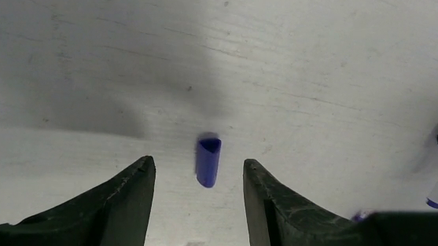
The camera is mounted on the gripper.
<question>Estimate depth: the blue cap near (208, 162). Use a full sentence.</question>
<answer>The blue cap near (208, 162) lies at roughly 17.1 centimetres from the camera.</answer>
<question>Before I do anything, I need to know how wide the blue cap near (208, 162) is. Use a full sentence.</question>
<answer>The estimated width of the blue cap near (208, 162) is 1.4 centimetres.</answer>
